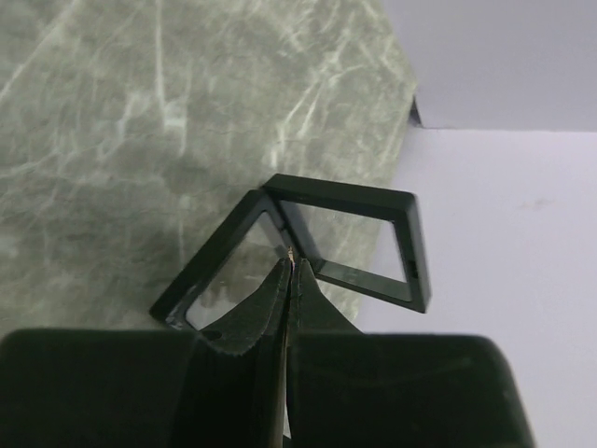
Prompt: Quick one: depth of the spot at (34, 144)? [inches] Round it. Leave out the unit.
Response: 4

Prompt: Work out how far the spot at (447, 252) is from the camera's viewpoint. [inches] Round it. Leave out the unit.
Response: 12

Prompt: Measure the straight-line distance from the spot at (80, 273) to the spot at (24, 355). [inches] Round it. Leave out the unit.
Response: 4

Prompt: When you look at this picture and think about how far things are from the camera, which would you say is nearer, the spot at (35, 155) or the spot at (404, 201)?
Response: spot at (35, 155)

